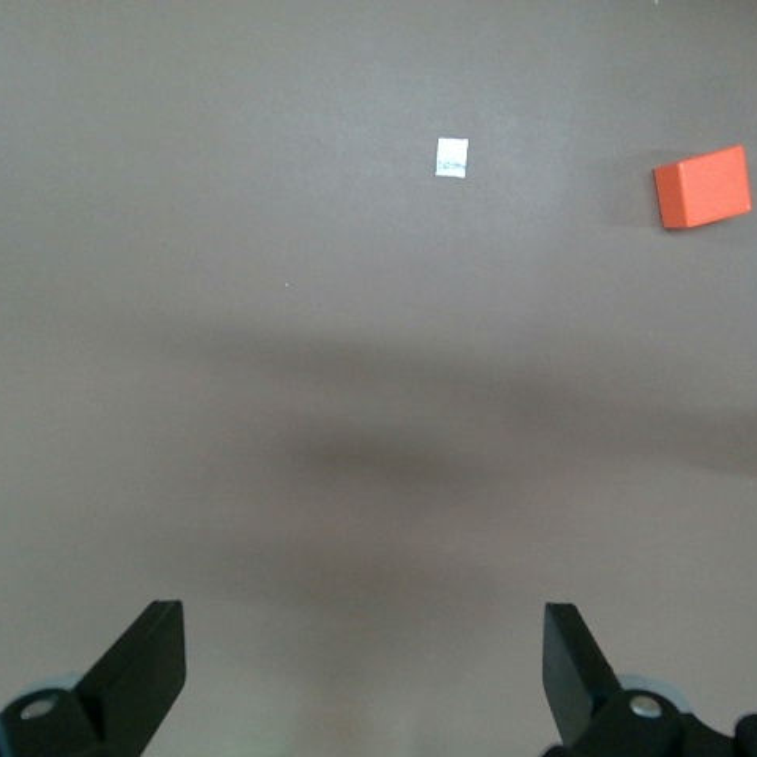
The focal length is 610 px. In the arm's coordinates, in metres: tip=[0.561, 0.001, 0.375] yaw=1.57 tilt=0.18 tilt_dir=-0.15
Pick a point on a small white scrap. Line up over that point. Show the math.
Small white scrap: pixel (453, 150)
Going straight down, the gripper lands at: (402, 342)
Offset right in the image ≈ 0.043 m
Offset up in the image ≈ 0.157 m
Image right, in the arm's axes = (cos(yaw), sin(yaw)) = (cos(1.57), sin(1.57)) = (0.001, 1.000)
Image up, in the arm's axes = (-sin(yaw), cos(yaw)) = (-1.000, 0.001)
Move = offset right × image right + offset up × image up = 0.043 × (0.001, 1.000) + 0.157 × (-1.000, 0.001) = (-0.157, 0.043) m
Goal = tip + move = (0.561, 0.001) + (-0.157, 0.043) = (0.404, 0.044) m
Length of the move = √((-0.157)² + 0.043²) = 0.163 m
Lined up before moving (within 0.02 m)? 0.163 ≥ 0.02, so no
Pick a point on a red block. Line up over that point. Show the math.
Red block: pixel (702, 188)
Going straight down, the gripper lands at: (402, 342)
Offset right in the image ≈ 0.226 m
Offset up in the image ≈ 0.122 m
Image right, in the arm's axes = (cos(yaw), sin(yaw)) = (cos(1.57), sin(1.57)) = (0.001, 1.000)
Image up, in the arm's axes = (-sin(yaw), cos(yaw)) = (-1.000, 0.001)
Move = offset right × image right + offset up × image up = 0.226 × (0.001, 1.000) + 0.122 × (-1.000, 0.001) = (-0.122, 0.226) m
Goal = tip + move = (0.561, 0.001) + (-0.122, 0.226) = (0.439, 0.227) m
Length of the move = √((-0.122)² + 0.226²) = 0.257 m
Lined up before moving (within 0.02 m)? 0.257 ≥ 0.02, so no
